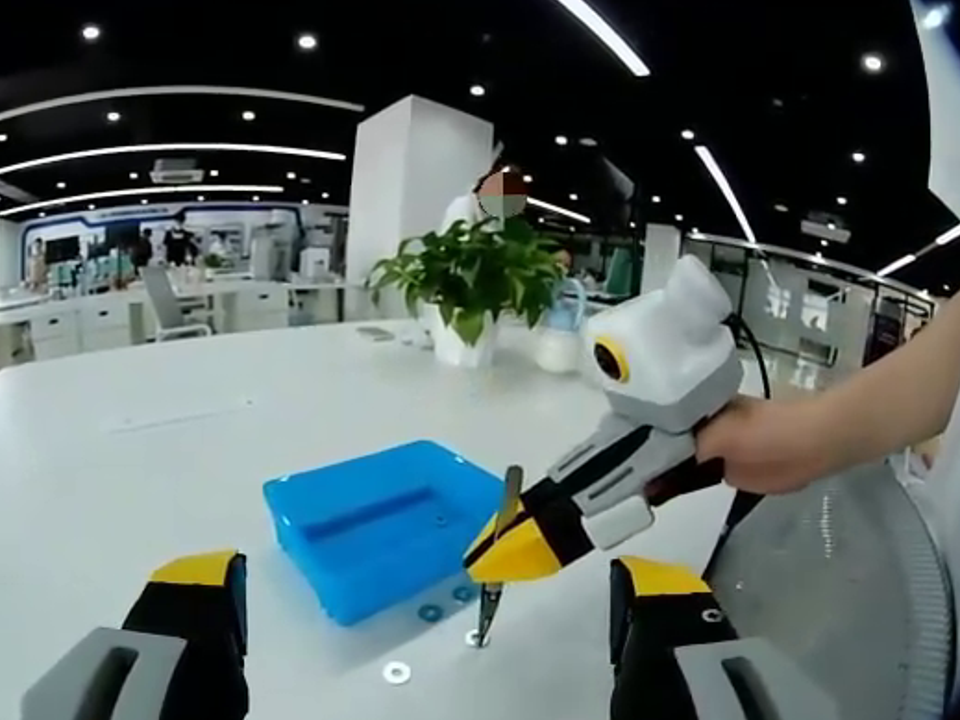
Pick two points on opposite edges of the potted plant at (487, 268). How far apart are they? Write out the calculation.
Physical span ≈ 29.8 cm
Edges: (425, 318), (534, 231)
Apparent span = √((534 - 425)² + (318 - 231)²) = 139 px
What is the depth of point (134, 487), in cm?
30.9
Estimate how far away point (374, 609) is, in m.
0.22
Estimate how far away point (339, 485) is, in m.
0.32
